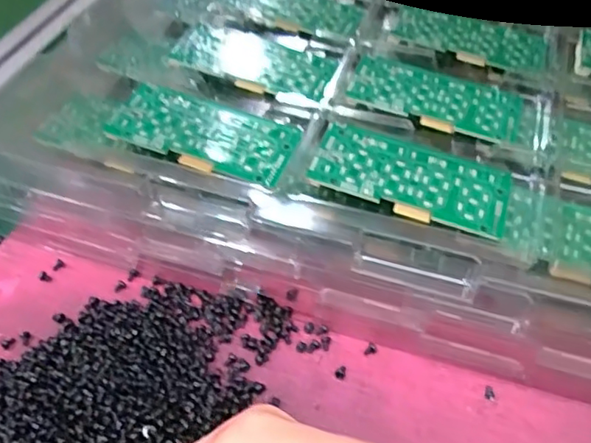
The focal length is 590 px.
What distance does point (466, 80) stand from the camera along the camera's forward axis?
0.343 meters

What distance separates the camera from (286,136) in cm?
31.1

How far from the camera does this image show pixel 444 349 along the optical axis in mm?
281

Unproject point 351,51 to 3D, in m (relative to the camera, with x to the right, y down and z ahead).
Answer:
(0.035, -0.105, 0.362)

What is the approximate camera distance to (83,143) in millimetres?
315

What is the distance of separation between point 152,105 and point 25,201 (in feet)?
0.269

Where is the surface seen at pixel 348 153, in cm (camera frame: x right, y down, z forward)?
(2.6, -3.4, 29.2)

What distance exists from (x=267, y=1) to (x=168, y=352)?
245mm

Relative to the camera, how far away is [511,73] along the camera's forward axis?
1.154 feet

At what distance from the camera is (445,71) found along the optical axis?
13.70 inches

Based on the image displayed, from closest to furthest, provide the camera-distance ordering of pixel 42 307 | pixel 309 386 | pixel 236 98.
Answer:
pixel 309 386
pixel 42 307
pixel 236 98

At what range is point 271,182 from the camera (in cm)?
28.9

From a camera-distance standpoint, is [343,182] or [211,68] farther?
[211,68]

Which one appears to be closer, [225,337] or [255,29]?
[225,337]

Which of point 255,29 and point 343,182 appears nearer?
point 343,182

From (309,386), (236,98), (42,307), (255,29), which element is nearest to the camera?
(309,386)

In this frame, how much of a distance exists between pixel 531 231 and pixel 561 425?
87mm

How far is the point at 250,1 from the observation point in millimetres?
396

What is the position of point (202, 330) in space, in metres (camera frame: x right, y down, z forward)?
(-0.045, 0.053, 0.285)

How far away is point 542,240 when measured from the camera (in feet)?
0.909

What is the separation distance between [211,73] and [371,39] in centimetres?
10.5

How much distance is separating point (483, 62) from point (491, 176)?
0.332 feet
